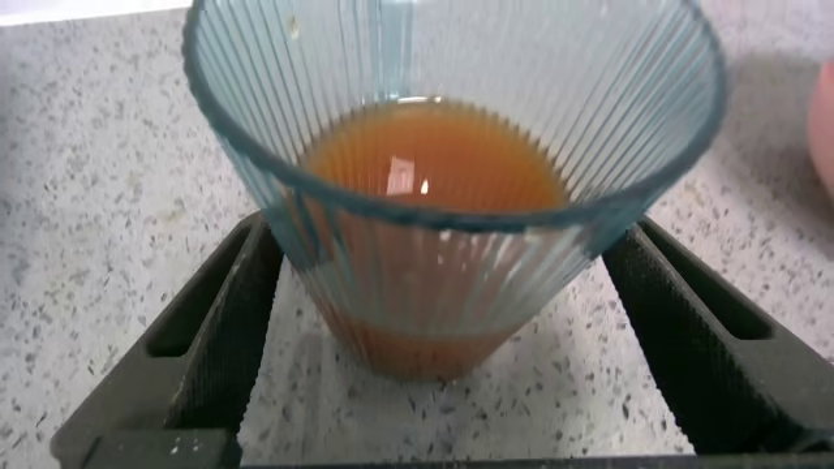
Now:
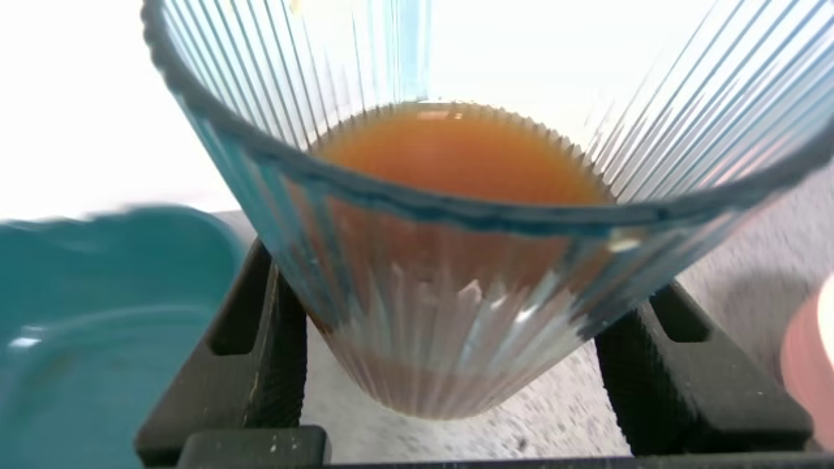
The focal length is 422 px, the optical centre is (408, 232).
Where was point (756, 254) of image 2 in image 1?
[746, 36]
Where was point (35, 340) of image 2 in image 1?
out of view
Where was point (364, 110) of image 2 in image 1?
moved
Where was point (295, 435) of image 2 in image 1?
on the gripper
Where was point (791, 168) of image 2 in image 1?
on the gripper
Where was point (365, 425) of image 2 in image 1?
[152, 297]
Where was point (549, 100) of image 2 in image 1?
out of view
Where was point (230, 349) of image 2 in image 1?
on the gripper
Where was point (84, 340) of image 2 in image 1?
out of view
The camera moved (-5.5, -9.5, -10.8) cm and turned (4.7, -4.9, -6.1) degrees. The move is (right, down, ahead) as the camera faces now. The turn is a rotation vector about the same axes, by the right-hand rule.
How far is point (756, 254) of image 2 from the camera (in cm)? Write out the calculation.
In image 1: (746, 36)
Lens distortion: small
With the camera's turn undone = (746, 36) rotated by (-4.7, 4.9, 6.1) degrees = (816, 103)
Disparity in y = 103 - 254 = -151 px
Pixels from centre = 103 - 232 = -129 px
Depth = (focal length * move down - pixels from centre * move ahead) / disparity = (422 * (-9.5) - (-129) * (-10.8)) / (-151) = (-4009 - 1393.2) / (-151) = -5402.2 / (-151) = 35.8 cm
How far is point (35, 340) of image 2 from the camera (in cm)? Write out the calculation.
In image 1: out of view, so can't triangulate
Depth: about 28.0 cm
